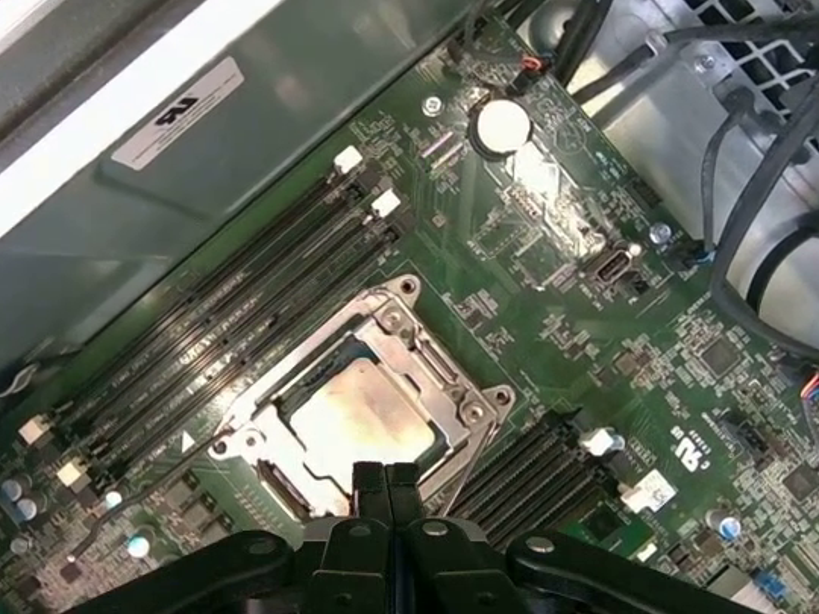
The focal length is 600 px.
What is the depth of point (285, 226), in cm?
22.8
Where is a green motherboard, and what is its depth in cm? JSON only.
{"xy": [561, 296], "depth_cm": 23.1}
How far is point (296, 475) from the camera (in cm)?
22.3
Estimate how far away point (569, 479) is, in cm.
22.4
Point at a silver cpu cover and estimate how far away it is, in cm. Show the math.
Position in the image: (367, 388)
Edges: (277, 495), (447, 351)
Span in the image = sqrt((447 - 277)**2 + (495 - 351)**2) = 223 px
True span ~ 8.3 cm
Depth = focal length * true span / span in the image = 600 * 8.3 / 223 = 22.3 cm
